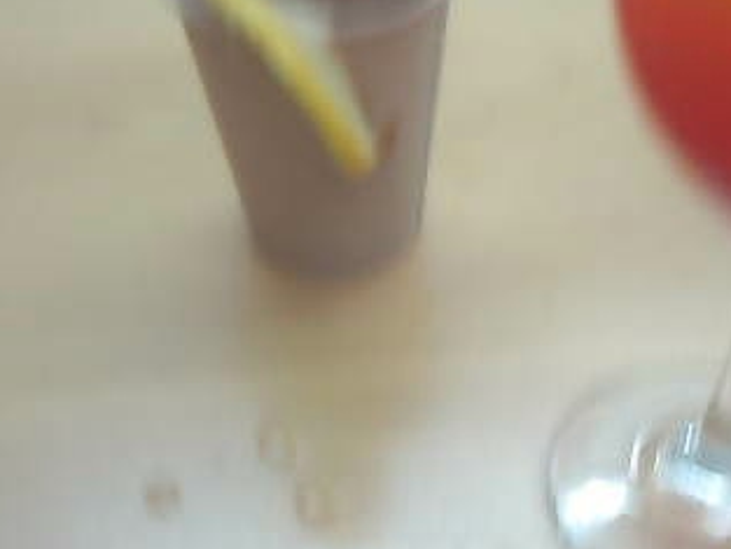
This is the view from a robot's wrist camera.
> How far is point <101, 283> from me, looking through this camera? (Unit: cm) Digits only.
31.1
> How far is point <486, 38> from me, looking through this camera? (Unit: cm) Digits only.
39.9
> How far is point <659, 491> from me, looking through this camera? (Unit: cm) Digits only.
25.0
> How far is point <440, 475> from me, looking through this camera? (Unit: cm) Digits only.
25.7
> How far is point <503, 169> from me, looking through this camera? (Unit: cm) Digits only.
34.2
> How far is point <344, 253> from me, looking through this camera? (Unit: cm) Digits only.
29.8
